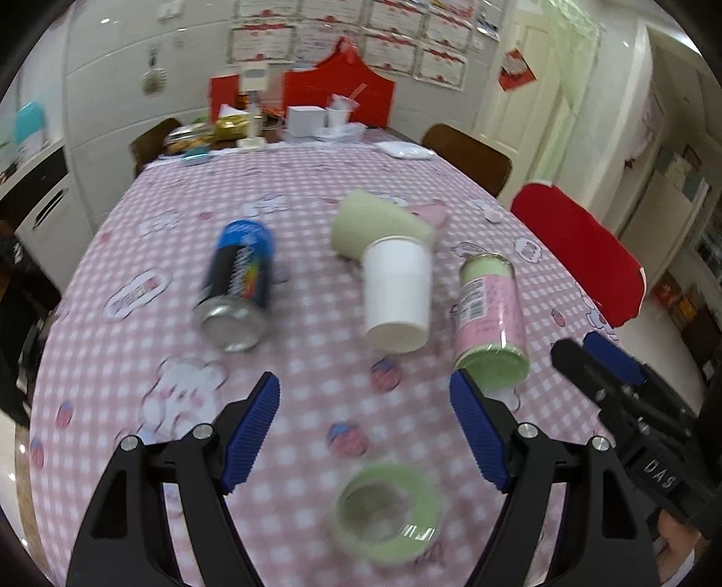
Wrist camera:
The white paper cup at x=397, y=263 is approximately 2 inches in width.
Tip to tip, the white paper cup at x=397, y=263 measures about 4 inches.
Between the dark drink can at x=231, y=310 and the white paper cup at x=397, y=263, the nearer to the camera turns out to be the dark drink can.
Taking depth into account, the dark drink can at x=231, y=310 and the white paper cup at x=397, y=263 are 6 inches apart.
